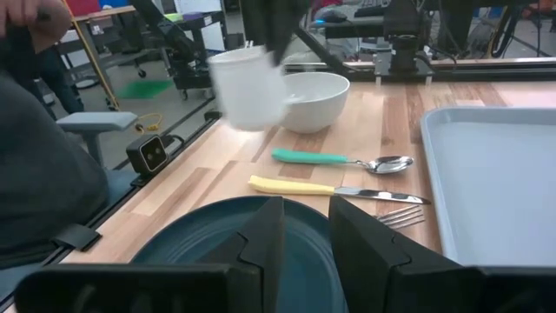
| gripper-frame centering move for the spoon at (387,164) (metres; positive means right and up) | (0.13, -0.08) |
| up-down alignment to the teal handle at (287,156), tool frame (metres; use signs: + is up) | -0.09 |
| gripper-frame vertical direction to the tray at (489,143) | down |
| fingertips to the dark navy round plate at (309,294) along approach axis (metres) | 0.08 |
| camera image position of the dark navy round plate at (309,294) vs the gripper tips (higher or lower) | lower |
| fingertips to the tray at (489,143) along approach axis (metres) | 0.29 |
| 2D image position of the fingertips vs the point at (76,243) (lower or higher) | higher |
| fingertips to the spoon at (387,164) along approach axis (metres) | 0.25 |
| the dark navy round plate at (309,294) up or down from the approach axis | down |
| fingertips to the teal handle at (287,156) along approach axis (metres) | 0.30 |
